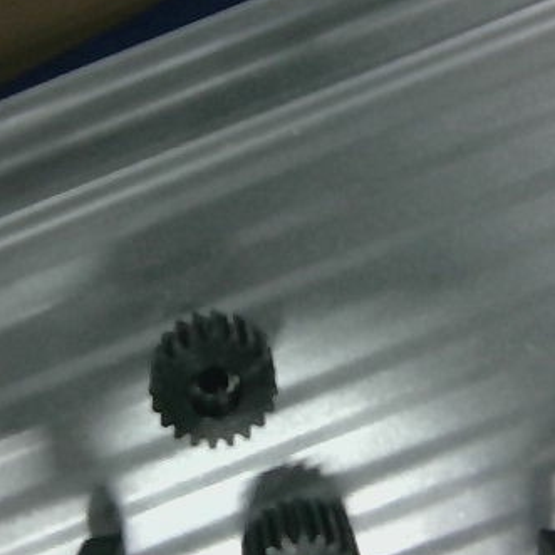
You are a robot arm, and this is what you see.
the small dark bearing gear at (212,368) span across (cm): 2.1
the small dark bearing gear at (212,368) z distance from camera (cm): 13.2
